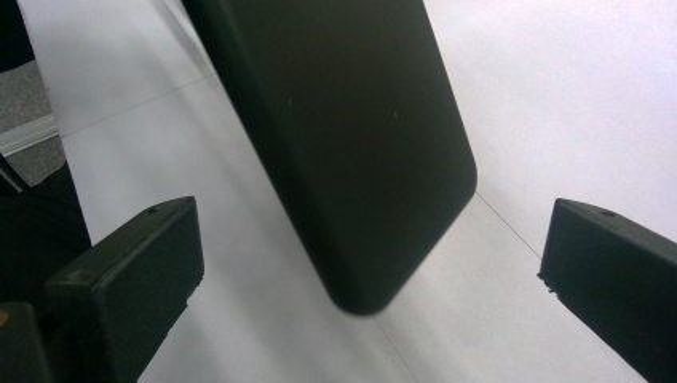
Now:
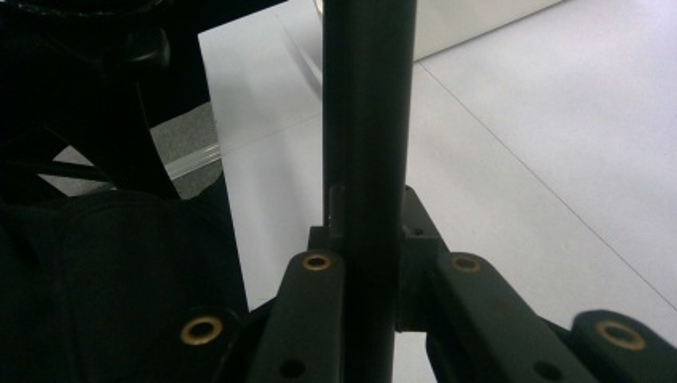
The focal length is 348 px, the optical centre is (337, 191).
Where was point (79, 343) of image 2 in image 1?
out of view
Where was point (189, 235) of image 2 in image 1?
[19, 250]
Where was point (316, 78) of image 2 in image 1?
[185, 36]
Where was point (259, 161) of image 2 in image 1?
[116, 144]
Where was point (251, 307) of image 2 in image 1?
hidden
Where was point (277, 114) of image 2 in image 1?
[135, 81]
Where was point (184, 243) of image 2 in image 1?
[12, 263]
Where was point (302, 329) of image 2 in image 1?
on the gripper
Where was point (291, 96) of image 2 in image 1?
[153, 58]
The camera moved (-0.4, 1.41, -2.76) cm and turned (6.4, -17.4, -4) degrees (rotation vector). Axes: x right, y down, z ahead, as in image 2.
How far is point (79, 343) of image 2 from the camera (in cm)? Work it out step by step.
Same point in image 1: out of view, so can't triangulate
Estimated depth ≈ 18.4 cm
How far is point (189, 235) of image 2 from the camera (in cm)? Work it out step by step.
Same point in image 1: (19, 250)
Lens distortion: small
Without the rotation = (19, 250) rotated by (-6.4, 17.4, 4) degrees = (167, 260)
Disparity in y = 260 − 235 = 25 px
Pixels from centre = 260 − 191 = 69 px
Depth = (focal length × move down − pixels from centre × move ahead) ÷ disparity = (348 × 1.41 − 69 × (-2.76)) ÷ 25 = (490.68 − (-190.44)) ÷ 25 = 681.12 ÷ 25 = 27.2 cm
